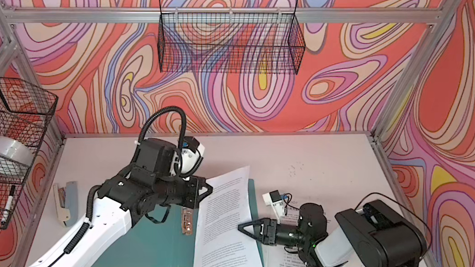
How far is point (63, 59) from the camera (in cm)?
104.2
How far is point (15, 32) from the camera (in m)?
0.95
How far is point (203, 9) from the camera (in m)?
0.93
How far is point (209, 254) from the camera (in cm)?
85.4
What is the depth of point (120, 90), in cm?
113.5
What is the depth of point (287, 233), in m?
0.86
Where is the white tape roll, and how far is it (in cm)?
(9, 147), 74.0 cm
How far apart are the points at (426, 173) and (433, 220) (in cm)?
14.2
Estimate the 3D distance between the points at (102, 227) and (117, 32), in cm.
68.9
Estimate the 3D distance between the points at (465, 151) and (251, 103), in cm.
63.2
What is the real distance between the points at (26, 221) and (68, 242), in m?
0.69
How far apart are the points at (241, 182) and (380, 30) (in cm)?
63.0
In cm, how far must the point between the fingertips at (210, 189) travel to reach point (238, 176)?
13.5
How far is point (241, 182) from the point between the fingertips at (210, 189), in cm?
14.2
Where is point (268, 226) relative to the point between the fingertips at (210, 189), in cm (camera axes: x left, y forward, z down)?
-15.1, 7.8, 9.9
